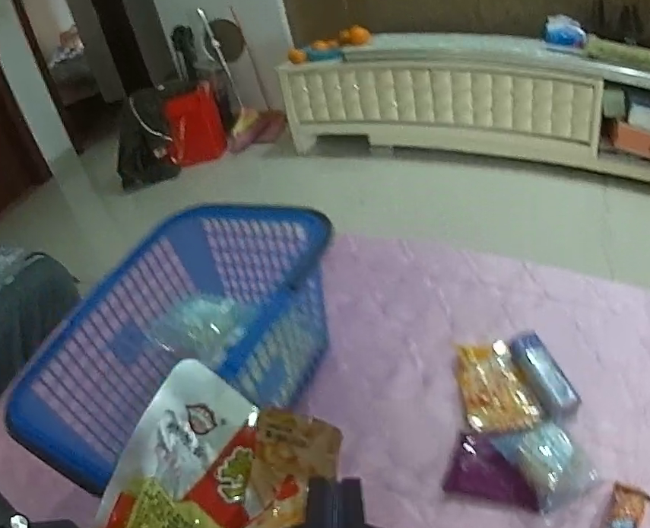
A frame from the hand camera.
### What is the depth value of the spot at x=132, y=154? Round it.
From where the picture was taken, the spot at x=132, y=154 is about 180 cm away.

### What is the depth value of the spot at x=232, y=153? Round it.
From where the picture was taken, the spot at x=232, y=153 is about 196 cm away.

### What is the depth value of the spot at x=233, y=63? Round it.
From where the picture was taken, the spot at x=233, y=63 is about 196 cm away.

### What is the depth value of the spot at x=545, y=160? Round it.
From where the picture was taken, the spot at x=545, y=160 is about 140 cm away.

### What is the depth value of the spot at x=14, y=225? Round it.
From where the picture was taken, the spot at x=14, y=225 is about 210 cm away.

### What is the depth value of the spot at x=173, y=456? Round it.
From where the picture was taken, the spot at x=173, y=456 is about 16 cm away.

